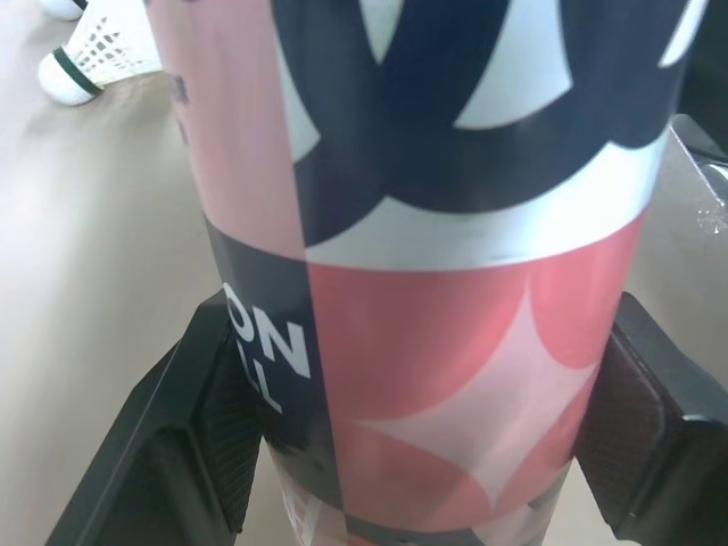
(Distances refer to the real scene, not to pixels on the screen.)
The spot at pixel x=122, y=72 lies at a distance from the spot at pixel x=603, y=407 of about 27.0 centimeters.
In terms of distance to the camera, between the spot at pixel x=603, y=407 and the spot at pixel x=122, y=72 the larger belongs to the spot at pixel x=122, y=72.
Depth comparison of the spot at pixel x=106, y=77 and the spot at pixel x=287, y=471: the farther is the spot at pixel x=106, y=77.
